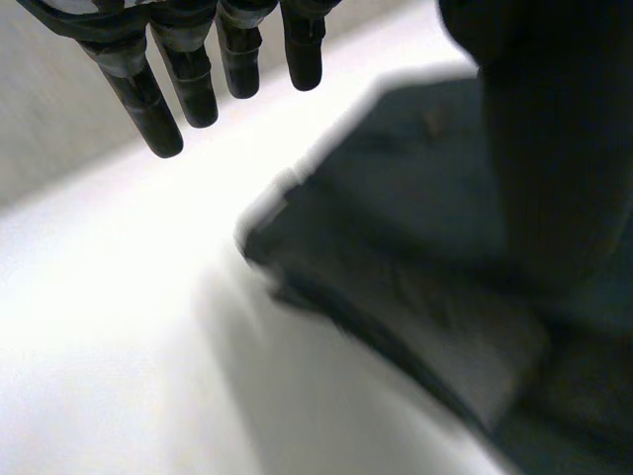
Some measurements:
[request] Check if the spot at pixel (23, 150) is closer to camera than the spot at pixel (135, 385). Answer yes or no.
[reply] no
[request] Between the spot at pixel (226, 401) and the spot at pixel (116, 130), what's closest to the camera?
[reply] the spot at pixel (226, 401)
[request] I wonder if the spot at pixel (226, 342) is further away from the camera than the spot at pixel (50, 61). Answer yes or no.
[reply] no
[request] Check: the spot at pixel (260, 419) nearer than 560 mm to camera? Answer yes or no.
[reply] yes
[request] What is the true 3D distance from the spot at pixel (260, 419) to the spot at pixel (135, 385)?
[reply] 107 mm
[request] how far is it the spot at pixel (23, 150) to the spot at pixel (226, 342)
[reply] 470 mm
